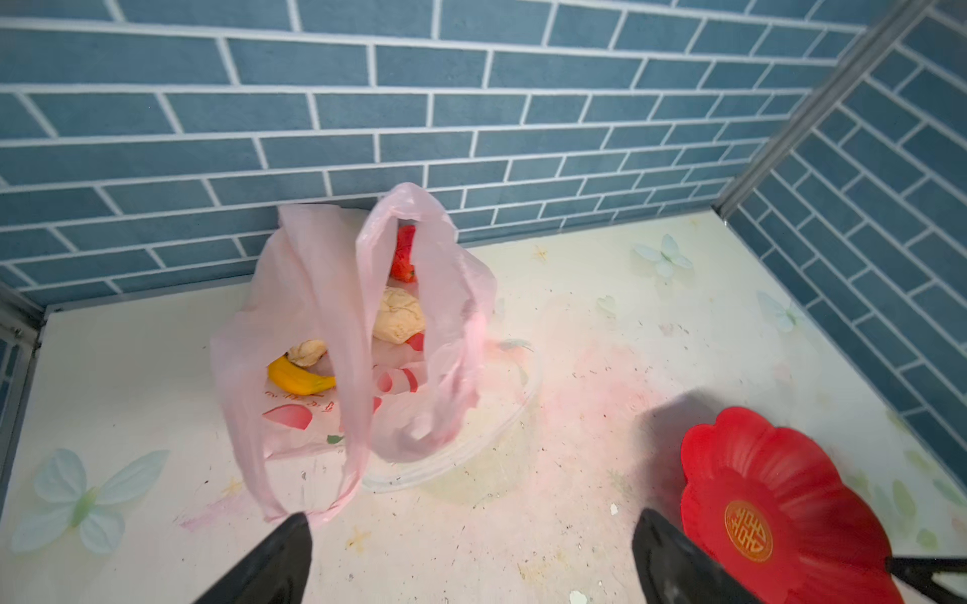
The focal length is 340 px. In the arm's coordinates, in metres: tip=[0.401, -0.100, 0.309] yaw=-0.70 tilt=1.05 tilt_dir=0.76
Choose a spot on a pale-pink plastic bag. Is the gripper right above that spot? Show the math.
Pale-pink plastic bag: pixel (324, 267)
Going straight down, the gripper lands at: (415, 555)
Error right in the image ≈ -0.104 m
Error up in the image ≈ 0.203 m
Image right, in the arm's axes = (cos(yaw), sin(yaw)) = (cos(-0.70), sin(-0.70)) = (0.765, -0.644)
Image up, in the arm's axes = (-sin(yaw), cos(yaw)) = (0.644, 0.765)
Move = error right × image right + error up × image up = -0.104 × (0.765, -0.644) + 0.203 × (0.644, 0.765) = (0.051, 0.222) m
New position = tip + move = (0.401, -0.100) + (0.051, 0.222) = (0.452, 0.122) m
Distance to move = √(0.051² + 0.222²) = 0.228 m
Lined up (within 0.02 m)? 0.228 ≥ 0.02, so no
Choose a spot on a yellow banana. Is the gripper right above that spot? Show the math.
Yellow banana: pixel (300, 382)
Going straight down, the gripper lands at: (415, 555)
Error right in the image ≈ -0.143 m
Error up in the image ≈ 0.158 m
Image right, in the arm's axes = (cos(yaw), sin(yaw)) = (cos(-0.70), sin(-0.70)) = (0.765, -0.644)
Image up, in the arm's axes = (-sin(yaw), cos(yaw)) = (0.644, 0.765)
Move = error right × image right + error up × image up = -0.143 × (0.765, -0.644) + 0.158 × (0.644, 0.765) = (-0.008, 0.213) m
New position = tip + move = (0.401, -0.100) + (-0.008, 0.213) = (0.393, 0.113) m
Distance to move = √((-0.008)² + 0.213²) = 0.213 m
Lined up (within 0.02 m)? 0.213 ≥ 0.02, so no
